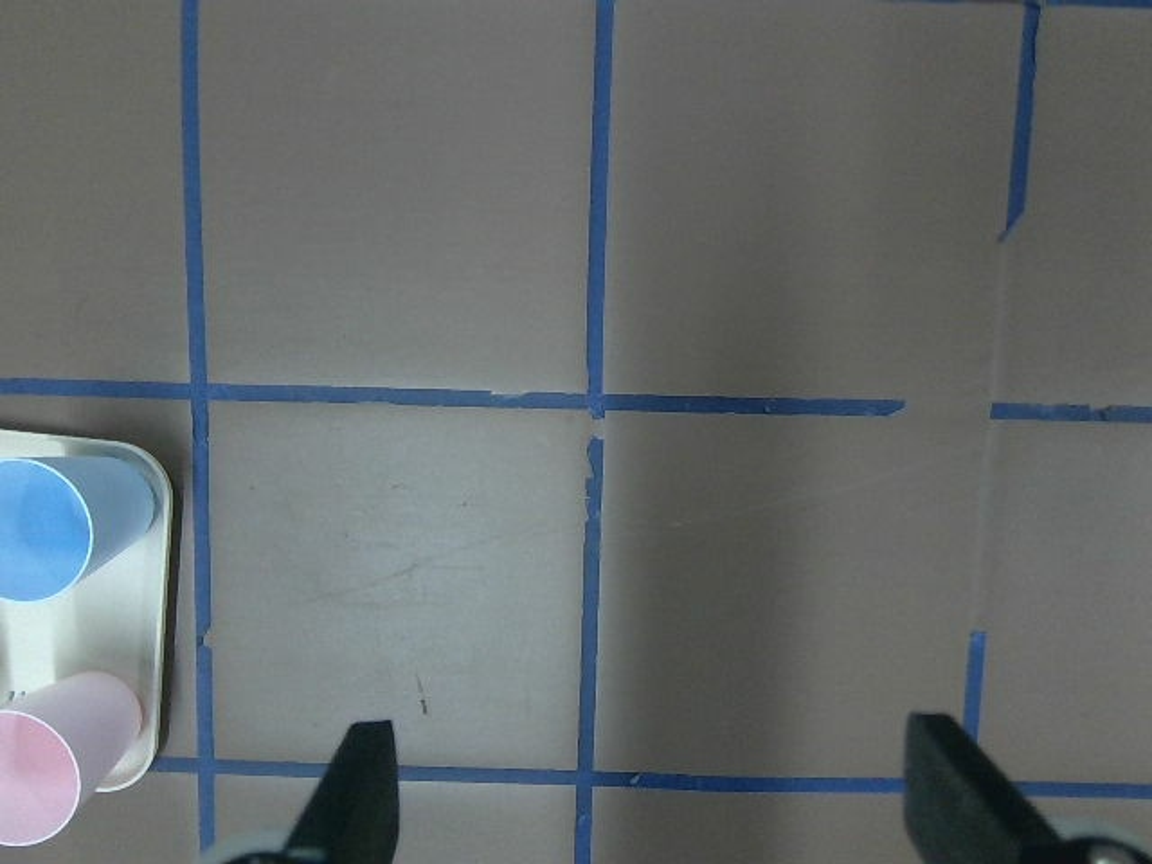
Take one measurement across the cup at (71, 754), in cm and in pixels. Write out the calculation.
Actual size ≈ 7.9 cm
Endpoints: (71, 677), (71, 818)
Apparent size = 818 - 677 = 141 px
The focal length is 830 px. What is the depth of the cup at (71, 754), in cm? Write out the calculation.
Distance from the camera = focal length × actual size / apparent size = 830 × 7.9 / 141 = 46.5 cm
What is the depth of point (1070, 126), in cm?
48.5
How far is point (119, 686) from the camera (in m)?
0.514
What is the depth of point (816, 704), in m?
0.524
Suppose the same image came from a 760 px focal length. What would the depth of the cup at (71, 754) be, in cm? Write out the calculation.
Distance from the camera = focal length × actual size / apparent size = 760 × 7.9 / 141 = 42.6 cm
